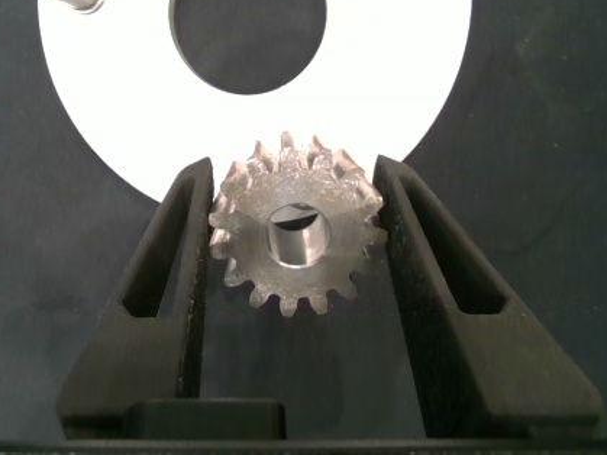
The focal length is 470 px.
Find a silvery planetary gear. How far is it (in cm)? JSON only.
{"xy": [296, 241], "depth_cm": 11.3}
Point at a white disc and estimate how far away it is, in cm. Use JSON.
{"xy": [387, 51], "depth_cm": 14.5}
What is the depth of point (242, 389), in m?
0.183
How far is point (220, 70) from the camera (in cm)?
15.7
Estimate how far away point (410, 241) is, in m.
0.093
